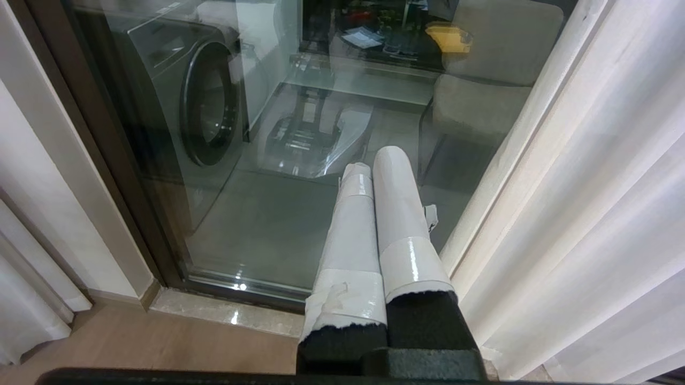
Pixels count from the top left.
<question>Let me check the distance from pixel (27, 284) to pixel (457, 72).
A) 183.1 cm B) 124.8 cm C) 268.7 cm D) 394.1 cm</question>
<answer>B) 124.8 cm</answer>
<question>Let me check the distance from pixel (292, 256) to pixel (119, 151).
A) 53.5 cm B) 104.7 cm C) 14.0 cm D) 27.3 cm</question>
<answer>A) 53.5 cm</answer>
<question>Let me check the distance from pixel (125, 151) to pixel (313, 207).
A) 45.8 cm B) 24.1 cm C) 87.2 cm</question>
<answer>A) 45.8 cm</answer>
<question>I want to know how far pixel (292, 256) is from the camera.
A) 106.5 cm B) 54.9 cm</question>
<answer>A) 106.5 cm</answer>
<question>Depth reading at pixel (27, 284)?
A) 61.6 cm B) 38.8 cm C) 24.4 cm D) 97.8 cm</question>
<answer>D) 97.8 cm</answer>
